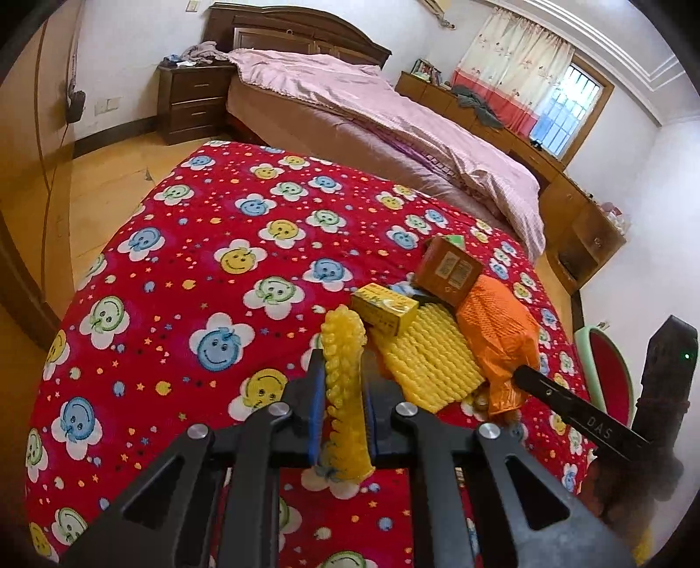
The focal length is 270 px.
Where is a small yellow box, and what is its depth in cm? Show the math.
Location: (387, 310)
Opposite edges: (351, 296), (412, 322)
Apparent size = √((412 - 351)² + (322 - 296)²) = 66 px
Real size ≈ 4.5 cm
Depth = focal length · real size / apparent size = 270 · 4.5 / 66 = 18.4 cm
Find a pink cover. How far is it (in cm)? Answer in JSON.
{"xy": [324, 81], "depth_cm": 120.9}
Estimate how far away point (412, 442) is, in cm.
6.6
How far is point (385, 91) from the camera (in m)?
1.76
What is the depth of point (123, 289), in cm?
14.2
